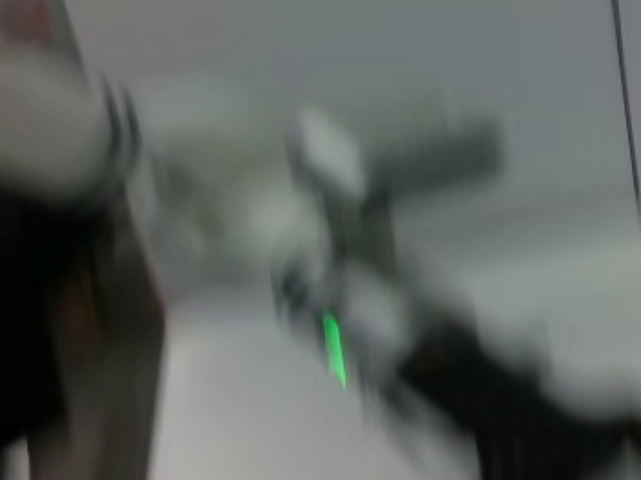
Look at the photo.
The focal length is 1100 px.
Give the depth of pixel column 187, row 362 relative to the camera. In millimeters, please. Pixel column 187, row 362 sits about 777 mm away.
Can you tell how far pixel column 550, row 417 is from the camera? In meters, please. The depth is 0.444 m.
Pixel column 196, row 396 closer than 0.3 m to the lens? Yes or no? No
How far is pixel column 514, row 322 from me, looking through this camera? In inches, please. Maybe 28.3 in.
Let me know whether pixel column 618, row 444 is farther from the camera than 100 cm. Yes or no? No
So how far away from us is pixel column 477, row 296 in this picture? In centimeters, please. Looks like 76.0 cm.
